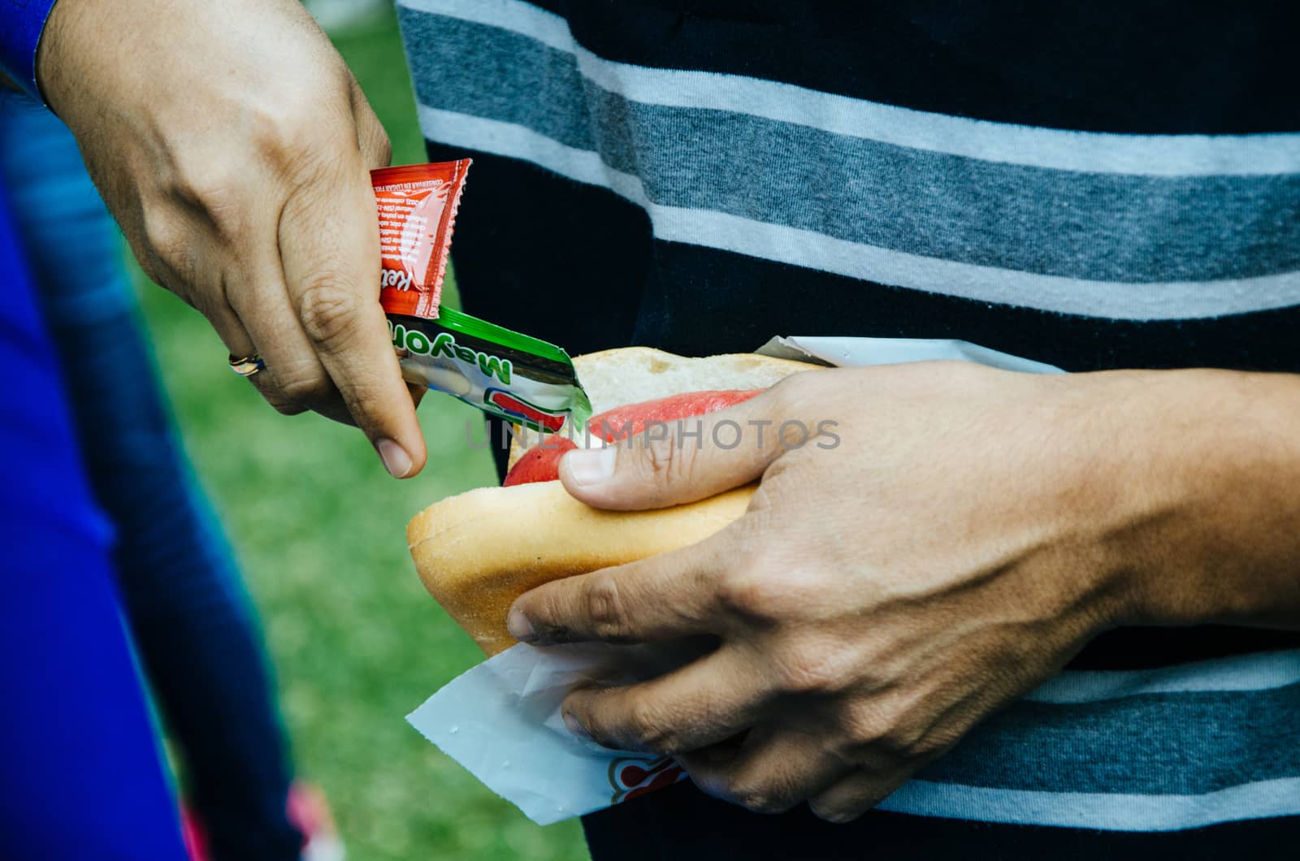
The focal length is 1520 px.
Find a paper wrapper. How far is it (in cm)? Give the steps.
Pixel: (537, 681)
Opposite edges: (491, 785), (922, 342)
Apparent span = √((922 − 491)² + (785 − 342)²) = 618 px
Real span ≈ 18.7 cm
Distance from the camera = focal length × real span / apparent span = 1520 × 18.7 / 618 = 46.0 cm
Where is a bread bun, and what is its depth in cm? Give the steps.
Pixel: (563, 527)
Opposite edges: (439, 601), (786, 359)
Apparent span = √((786 − 439)² + (601 − 359)²) = 423 px
Real span ≈ 12.2 cm
Distance from the camera = focal length × real span / apparent span = 1520 × 12.2 / 423 = 43.8 cm
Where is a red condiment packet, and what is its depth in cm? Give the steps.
Pixel: (416, 231)
Opposite edges: (406, 315), (424, 164)
Apparent span = √((424 − 406)² + (315 − 164)²) = 152 px
Real span ≈ 4.3 cm
Distance from the camera = focal length × real span / apparent span = 1520 × 4.3 / 152 = 43.0 cm
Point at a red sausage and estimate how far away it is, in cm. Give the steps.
Pixel: (623, 428)
Opposite edges: (506, 475), (760, 389)
Apparent span = √((760 − 506)² + (475 − 389)²) = 268 px
Real span ≈ 8.1 cm
Distance from the camera = focal length × real span / apparent span = 1520 × 8.1 / 268 = 45.9 cm
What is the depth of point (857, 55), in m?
0.414
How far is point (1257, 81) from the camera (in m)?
0.381
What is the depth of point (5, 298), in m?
0.605
